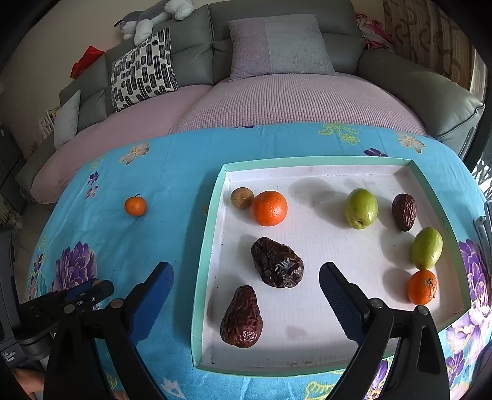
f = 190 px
Question: So how far away from us is the small orange at x=269, y=206 in this picture? No need to be exact. Say it as you would aloud.
Answer: One hundred eighty-three millimetres.

Question: Measured side to side, is the small orange at x=269, y=206 larger than 20 millimetres?
Answer: Yes.

Question: I need the actual distance from the small orange at x=269, y=206 to the brown fruit at x=403, y=209, not the on-screen one. No need to be exact. Say it as you would aloud.
Answer: One hundred fifty-seven millimetres.

